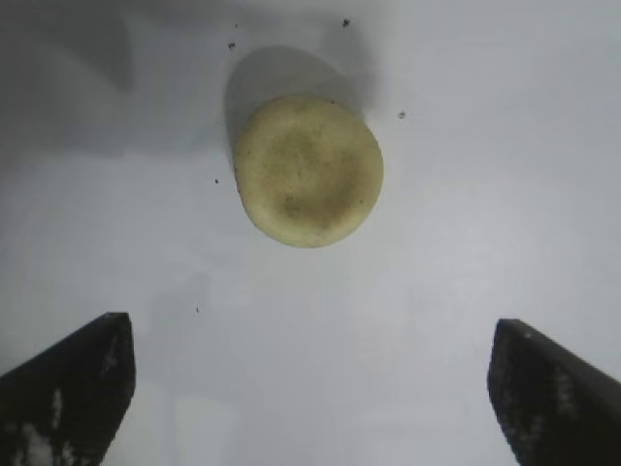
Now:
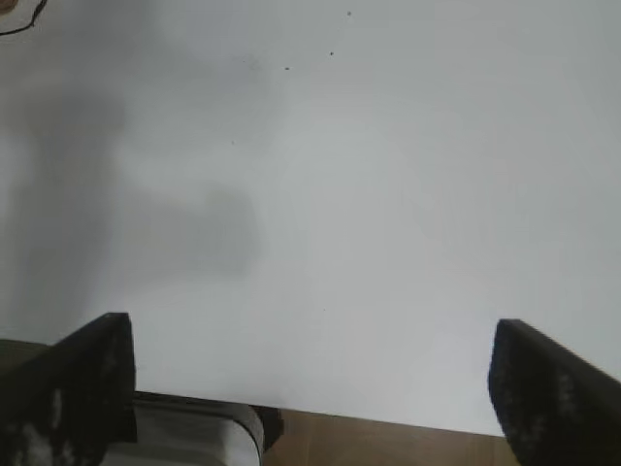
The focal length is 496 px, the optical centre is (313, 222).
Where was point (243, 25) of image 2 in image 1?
[216, 159]
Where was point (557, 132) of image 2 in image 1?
out of view
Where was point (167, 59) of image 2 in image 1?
[94, 215]
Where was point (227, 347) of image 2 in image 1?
out of view
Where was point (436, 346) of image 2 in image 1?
out of view
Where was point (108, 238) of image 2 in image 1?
out of view
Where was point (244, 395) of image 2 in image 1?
out of view
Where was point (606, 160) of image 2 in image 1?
out of view
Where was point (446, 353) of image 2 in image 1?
out of view
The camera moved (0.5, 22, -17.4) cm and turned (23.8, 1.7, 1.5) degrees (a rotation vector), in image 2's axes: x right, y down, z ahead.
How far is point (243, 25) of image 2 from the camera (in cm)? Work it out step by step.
Same point in image 1: (216, 159)
Lens distortion: small
Corrected for the turn = (216, 159) rotated by (-23.8, -1.7, -1.5) degrees = (198, 373)
Shift in y = 373 - 25 = 348 px
Pixels from centre = 373 - 222 = 151 px
Depth = (focal length * move down - pixels from centre * move ahead) / shift = (496 * 22 - 151 * (-17.4)) / 348 = (10912 - (-2627.4)) / 348 = 13539.4 / 348 = 38.9 cm
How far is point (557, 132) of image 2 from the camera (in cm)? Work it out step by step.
Same point in image 1: out of view, so can't triangulate
Depth ~ 38.5 cm
